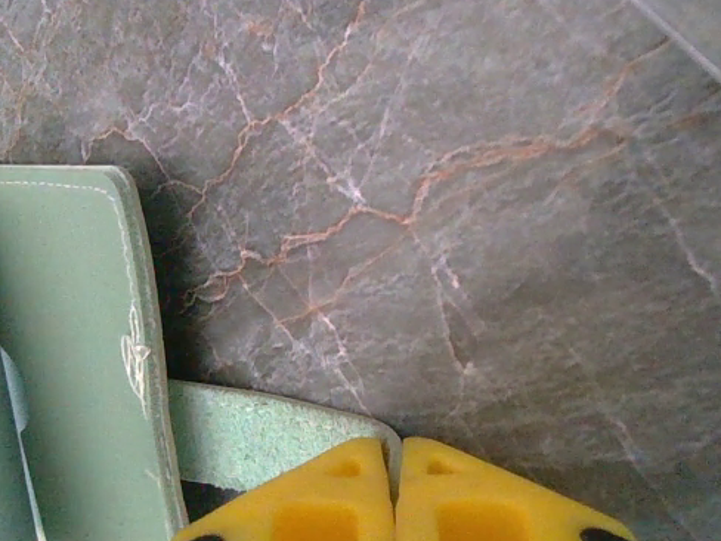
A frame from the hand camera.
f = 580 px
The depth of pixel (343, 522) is 7.3 centimeters.
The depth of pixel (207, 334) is 11.2 centimeters.
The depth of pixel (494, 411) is 8.4 centimeters.
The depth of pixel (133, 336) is 10.6 centimeters.
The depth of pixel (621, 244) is 6.8 centimeters.
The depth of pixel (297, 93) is 8.7 centimeters.
